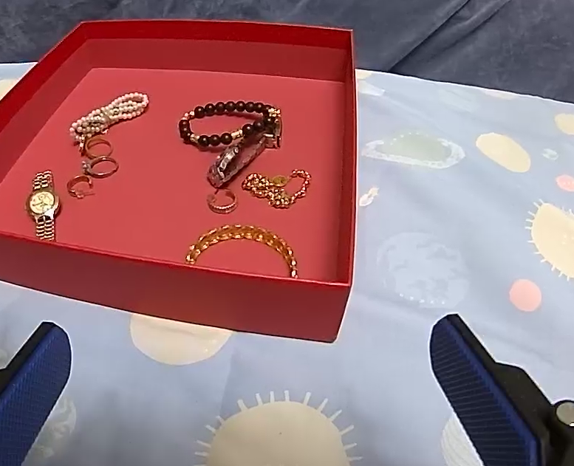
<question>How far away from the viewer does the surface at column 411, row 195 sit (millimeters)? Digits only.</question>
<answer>281</answer>
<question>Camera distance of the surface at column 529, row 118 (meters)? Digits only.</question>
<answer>0.358</answer>
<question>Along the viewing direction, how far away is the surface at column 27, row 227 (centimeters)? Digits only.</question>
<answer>25.1</answer>
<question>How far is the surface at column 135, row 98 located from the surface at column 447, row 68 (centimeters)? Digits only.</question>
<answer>63.8</answer>
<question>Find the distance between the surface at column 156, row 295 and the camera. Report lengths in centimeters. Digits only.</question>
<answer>20.2</answer>
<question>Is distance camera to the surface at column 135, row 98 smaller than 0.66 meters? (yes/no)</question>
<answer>Yes</answer>
